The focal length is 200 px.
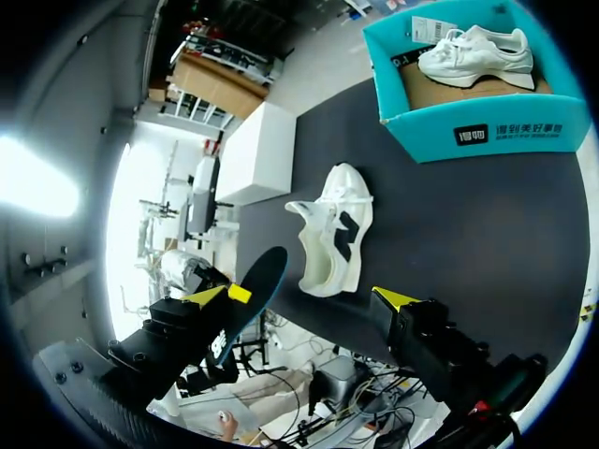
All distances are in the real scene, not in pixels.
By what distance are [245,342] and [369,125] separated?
2.193m

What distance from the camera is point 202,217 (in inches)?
65.18

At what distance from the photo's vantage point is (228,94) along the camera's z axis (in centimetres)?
275.6

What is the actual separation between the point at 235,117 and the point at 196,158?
137.7cm

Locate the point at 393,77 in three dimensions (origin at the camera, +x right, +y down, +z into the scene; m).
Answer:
(0.193, -0.295, 0.296)

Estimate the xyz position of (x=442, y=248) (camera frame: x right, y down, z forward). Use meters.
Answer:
(0.246, 0.049, 0.276)

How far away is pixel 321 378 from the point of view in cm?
90.1

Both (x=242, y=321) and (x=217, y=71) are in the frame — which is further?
(x=217, y=71)

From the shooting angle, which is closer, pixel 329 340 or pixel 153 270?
pixel 329 340

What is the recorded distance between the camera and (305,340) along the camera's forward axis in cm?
150.9

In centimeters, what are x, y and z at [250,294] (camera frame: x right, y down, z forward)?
(-8.5, 12.7, 31.7)

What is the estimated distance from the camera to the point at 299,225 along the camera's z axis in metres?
0.576

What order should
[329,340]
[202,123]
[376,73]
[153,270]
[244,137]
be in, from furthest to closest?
1. [202,123]
2. [153,270]
3. [244,137]
4. [329,340]
5. [376,73]

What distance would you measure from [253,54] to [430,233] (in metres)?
3.665

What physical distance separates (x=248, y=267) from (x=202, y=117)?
4962 mm

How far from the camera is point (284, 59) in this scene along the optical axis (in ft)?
8.889

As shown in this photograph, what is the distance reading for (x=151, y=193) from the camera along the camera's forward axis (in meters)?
3.438

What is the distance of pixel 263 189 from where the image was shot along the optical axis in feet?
1.964

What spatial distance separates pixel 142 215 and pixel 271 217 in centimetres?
135.2

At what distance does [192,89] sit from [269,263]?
3768mm

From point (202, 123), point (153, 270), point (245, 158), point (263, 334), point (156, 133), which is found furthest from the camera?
point (202, 123)

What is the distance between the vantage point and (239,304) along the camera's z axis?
31.6 cm

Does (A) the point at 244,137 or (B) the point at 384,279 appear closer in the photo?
(B) the point at 384,279
